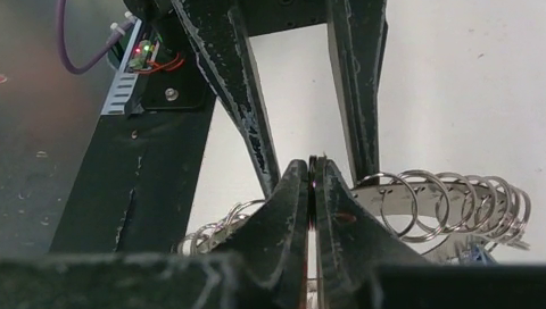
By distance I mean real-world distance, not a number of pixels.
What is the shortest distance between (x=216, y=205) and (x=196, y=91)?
0.13 m

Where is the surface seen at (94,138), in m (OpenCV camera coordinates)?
(-0.184, -0.018, 0.530)

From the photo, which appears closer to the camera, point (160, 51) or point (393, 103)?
point (393, 103)

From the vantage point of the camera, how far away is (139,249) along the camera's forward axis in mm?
456

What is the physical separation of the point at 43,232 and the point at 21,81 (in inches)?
8.31

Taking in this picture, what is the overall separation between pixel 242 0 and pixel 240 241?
0.368 ft

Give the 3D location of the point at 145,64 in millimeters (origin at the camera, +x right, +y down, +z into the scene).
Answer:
(-142, -102, 557)

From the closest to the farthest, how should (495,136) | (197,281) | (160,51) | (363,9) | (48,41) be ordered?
(197,281) → (363,9) → (495,136) → (160,51) → (48,41)

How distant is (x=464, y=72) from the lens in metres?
0.47

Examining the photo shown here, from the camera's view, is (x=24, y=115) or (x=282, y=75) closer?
(x=282, y=75)

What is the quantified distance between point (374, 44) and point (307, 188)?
0.194 feet

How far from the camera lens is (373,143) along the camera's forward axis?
16.6 cm

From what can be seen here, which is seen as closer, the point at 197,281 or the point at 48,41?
the point at 197,281

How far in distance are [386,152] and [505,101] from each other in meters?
0.12

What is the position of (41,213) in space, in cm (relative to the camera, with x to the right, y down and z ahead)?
(-22.1, 5.5, 49.9)

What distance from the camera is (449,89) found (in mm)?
465

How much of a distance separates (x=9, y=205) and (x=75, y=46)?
208mm

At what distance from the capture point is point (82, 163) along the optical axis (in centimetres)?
51.7

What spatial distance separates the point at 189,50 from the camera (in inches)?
21.51

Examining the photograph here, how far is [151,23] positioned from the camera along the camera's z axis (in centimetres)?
52.4

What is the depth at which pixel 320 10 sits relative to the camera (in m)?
0.18

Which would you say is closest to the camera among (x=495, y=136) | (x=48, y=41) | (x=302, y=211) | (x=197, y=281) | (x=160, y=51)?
(x=197, y=281)

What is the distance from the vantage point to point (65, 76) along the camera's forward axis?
23.09 inches
